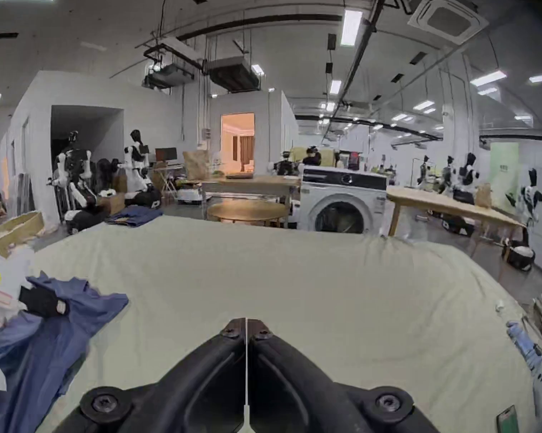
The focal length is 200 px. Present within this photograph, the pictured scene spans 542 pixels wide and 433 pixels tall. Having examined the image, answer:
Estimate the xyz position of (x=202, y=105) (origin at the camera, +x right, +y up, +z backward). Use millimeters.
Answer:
(-2003, 3462, -5431)

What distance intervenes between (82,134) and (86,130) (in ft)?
0.66

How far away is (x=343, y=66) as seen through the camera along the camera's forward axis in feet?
21.37

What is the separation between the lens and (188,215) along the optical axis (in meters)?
3.09

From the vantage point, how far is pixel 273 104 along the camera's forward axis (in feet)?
18.44

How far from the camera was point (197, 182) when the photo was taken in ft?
4.82

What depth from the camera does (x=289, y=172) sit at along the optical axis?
2.67 metres

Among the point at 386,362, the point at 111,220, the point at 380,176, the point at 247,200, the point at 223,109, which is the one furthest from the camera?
the point at 223,109

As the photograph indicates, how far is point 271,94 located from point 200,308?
21.272 feet

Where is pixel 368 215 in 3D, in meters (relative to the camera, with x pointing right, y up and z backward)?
(0.655, 0.013, -1.283)

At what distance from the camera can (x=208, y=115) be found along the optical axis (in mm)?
5820

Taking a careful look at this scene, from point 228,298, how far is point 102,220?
2824 millimetres

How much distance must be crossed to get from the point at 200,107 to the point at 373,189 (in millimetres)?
5860

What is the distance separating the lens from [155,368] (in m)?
0.23

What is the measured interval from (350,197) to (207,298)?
111.2 centimetres

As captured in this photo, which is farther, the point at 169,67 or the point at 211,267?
the point at 169,67

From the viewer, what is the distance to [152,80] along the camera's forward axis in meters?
4.19

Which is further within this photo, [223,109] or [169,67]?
[223,109]

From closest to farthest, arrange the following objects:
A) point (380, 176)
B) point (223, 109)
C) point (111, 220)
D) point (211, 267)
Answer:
1. point (211, 267)
2. point (111, 220)
3. point (380, 176)
4. point (223, 109)

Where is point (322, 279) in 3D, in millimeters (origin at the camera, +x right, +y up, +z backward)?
(149, -177, -551)

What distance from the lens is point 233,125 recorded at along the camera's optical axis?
20.696 feet

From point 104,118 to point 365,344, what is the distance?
20.098ft

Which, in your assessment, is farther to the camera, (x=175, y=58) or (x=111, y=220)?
(x=175, y=58)
